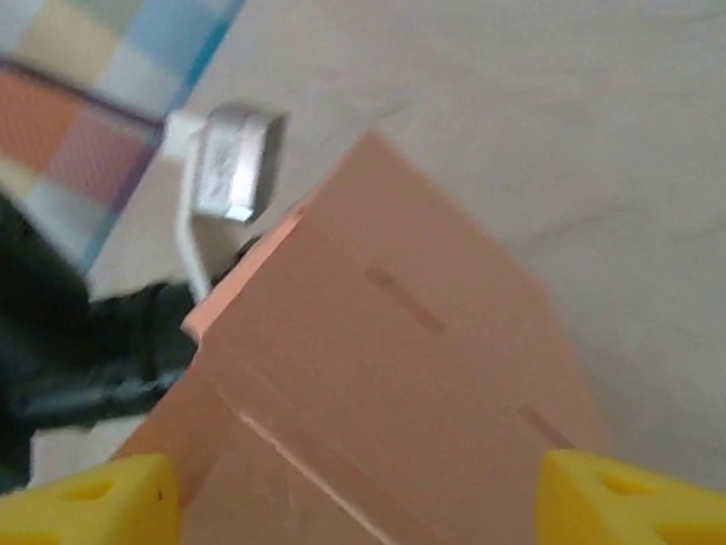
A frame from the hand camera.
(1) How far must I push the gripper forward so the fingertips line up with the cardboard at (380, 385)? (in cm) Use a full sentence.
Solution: Projected onto the approach axis, the distance from the fingertips to the cardboard at (380, 385) comes to 5.1 centimetres.
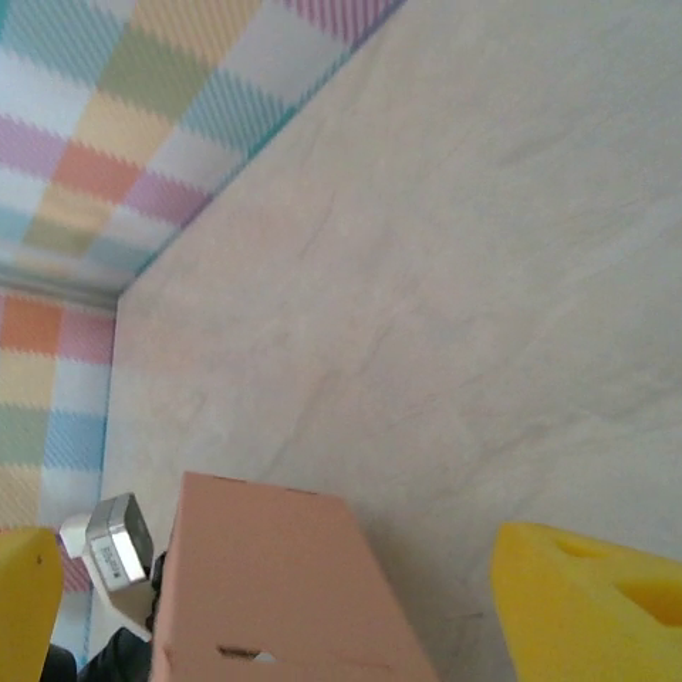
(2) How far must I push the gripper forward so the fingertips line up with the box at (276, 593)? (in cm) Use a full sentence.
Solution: Projected onto the approach axis, the distance from the fingertips to the box at (276, 593) comes to 9.7 centimetres.
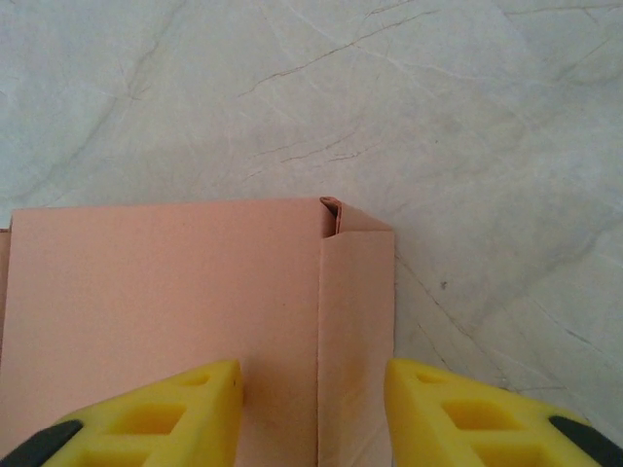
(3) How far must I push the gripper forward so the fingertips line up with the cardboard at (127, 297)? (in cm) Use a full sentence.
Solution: Projected onto the approach axis, the distance from the fingertips to the cardboard at (127, 297) comes to 2.9 centimetres.
